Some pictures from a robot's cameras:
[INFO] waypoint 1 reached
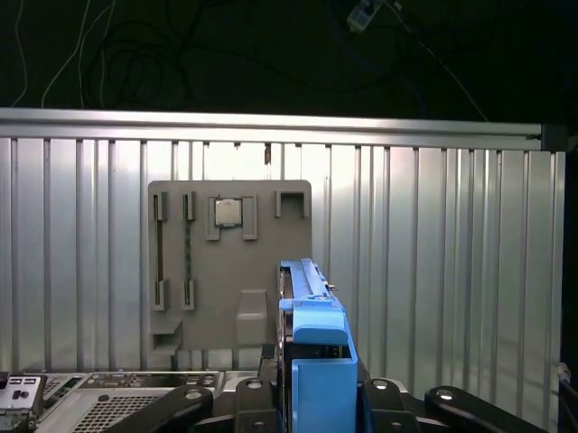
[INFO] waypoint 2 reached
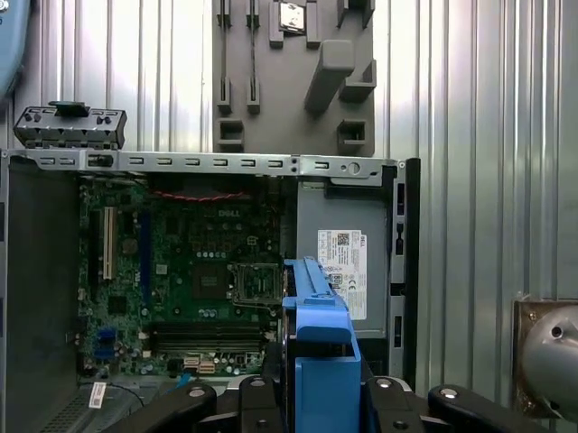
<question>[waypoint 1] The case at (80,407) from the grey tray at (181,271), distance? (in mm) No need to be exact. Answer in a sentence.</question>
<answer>The actual distance between the case at (80,407) and the grey tray at (181,271) is close to 174 mm.</answer>
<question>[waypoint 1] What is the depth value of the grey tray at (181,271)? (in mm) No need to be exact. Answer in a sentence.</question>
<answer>As far as I can tell, the grey tray at (181,271) is 450 mm from the camera.</answer>
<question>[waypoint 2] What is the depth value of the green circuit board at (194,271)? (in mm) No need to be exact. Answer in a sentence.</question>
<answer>In camera coordinates, the green circuit board at (194,271) has a depth of 434 mm.</answer>
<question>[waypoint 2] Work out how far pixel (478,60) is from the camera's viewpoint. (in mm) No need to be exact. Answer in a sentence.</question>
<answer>The range from the camera to pixel (478,60) is 478 mm.</answer>
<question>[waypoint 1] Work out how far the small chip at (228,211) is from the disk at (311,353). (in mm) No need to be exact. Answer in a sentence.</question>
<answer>The 3D distance between the small chip at (228,211) and the disk at (311,353) comes to 343 mm.</answer>
